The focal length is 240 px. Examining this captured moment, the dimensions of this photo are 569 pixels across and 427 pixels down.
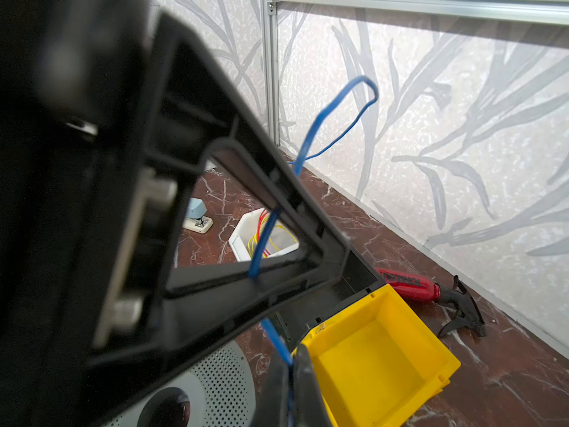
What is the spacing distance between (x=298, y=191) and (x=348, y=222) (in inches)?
20.63

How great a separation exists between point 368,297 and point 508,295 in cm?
30.4

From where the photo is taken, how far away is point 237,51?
0.68m

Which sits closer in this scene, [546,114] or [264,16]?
[546,114]

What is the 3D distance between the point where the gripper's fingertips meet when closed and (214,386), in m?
0.25

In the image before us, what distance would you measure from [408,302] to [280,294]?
42.9 cm

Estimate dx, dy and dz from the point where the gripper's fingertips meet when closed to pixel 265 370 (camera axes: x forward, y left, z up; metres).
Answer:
(0.257, 0.029, -0.164)

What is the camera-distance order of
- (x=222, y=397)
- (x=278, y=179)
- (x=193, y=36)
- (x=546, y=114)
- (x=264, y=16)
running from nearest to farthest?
(x=193, y=36) → (x=278, y=179) → (x=222, y=397) → (x=546, y=114) → (x=264, y=16)

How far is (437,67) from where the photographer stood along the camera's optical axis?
403 mm

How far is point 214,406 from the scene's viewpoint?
0.27 m

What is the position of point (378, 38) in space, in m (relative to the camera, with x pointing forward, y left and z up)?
(0.466, -0.183, 0.318)

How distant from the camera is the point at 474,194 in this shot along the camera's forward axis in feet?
1.39

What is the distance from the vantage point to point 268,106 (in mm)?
810

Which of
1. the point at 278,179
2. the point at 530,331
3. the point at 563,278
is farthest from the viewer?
the point at 530,331

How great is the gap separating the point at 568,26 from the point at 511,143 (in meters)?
0.13

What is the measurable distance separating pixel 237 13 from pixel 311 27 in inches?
8.14

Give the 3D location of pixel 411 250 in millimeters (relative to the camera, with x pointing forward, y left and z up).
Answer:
(507, -273, -74)

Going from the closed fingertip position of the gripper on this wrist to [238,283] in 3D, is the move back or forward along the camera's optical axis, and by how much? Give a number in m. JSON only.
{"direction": "back", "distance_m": 0.022}

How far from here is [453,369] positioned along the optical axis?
0.28 m

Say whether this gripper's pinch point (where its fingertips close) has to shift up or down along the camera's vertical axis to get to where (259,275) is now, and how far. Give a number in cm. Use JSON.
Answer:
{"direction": "up", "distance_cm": 3.3}

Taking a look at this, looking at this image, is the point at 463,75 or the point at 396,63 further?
the point at 396,63

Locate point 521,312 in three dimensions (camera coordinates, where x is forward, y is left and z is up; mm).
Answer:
(422, -426, -167)

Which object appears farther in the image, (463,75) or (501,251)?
(501,251)

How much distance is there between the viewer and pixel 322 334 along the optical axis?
316mm

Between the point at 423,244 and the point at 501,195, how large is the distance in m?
0.18

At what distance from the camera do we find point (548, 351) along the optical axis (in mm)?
363

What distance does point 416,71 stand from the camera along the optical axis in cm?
43.1
